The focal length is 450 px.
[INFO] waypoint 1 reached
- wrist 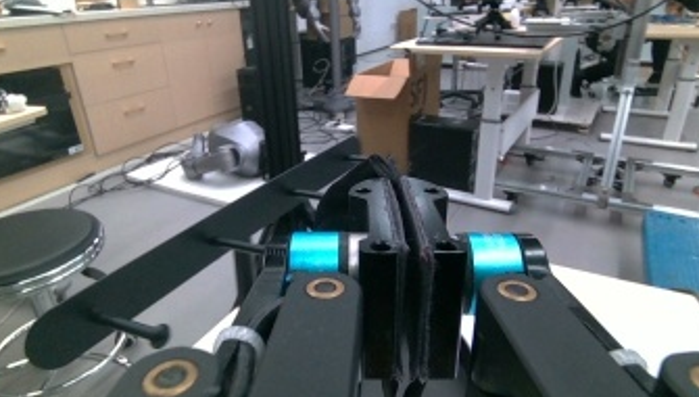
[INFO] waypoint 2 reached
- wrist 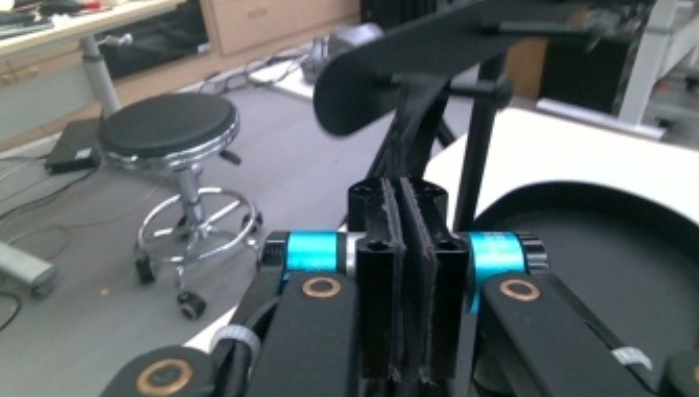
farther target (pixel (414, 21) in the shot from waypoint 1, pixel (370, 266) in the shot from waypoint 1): pixel (414, 21) in the shot from waypoint 1
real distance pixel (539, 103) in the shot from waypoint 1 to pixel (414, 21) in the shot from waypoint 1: 2.48 m
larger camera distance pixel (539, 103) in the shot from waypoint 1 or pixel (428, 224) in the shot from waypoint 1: pixel (539, 103) in the shot from waypoint 1
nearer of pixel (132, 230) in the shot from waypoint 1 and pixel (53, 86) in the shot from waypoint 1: pixel (132, 230) in the shot from waypoint 1
